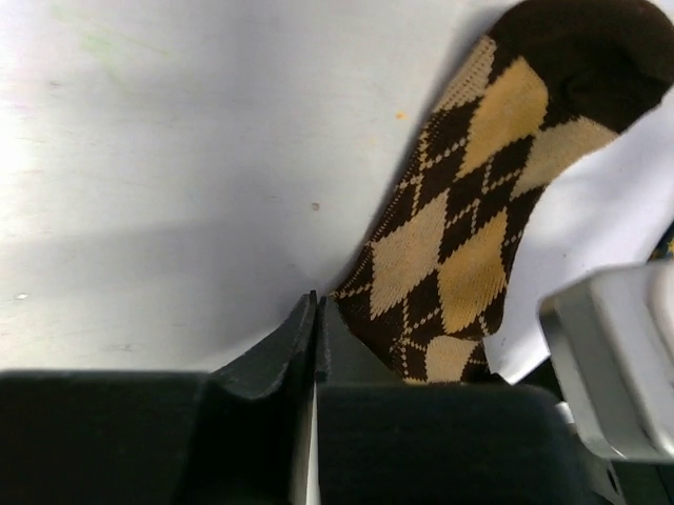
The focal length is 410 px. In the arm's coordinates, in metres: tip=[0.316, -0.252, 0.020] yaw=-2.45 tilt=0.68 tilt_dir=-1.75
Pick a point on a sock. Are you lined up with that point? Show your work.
Sock: pixel (463, 242)
Going straight down, the gripper lands at: (306, 291)
Offset right in the image ≈ 0.076 m
Offset up in the image ≈ 0.006 m
Image right, in the arm's axes = (cos(yaw), sin(yaw)) = (cos(-2.45), sin(-2.45)) = (-0.770, -0.638)
Image up, in the arm's axes = (-sin(yaw), cos(yaw)) = (0.638, -0.770)
Move = offset right × image right + offset up × image up = 0.076 × (-0.770, -0.638) + 0.006 × (0.638, -0.770) = (-0.055, -0.053) m
New position = tip + move = (0.316, -0.252) + (-0.055, -0.053) = (0.261, -0.305) m
Length of the move = √((-0.055)² + (-0.053)²) = 0.076 m
Lined up (within 0.02 m)? 0.076 ≥ 0.02, so no
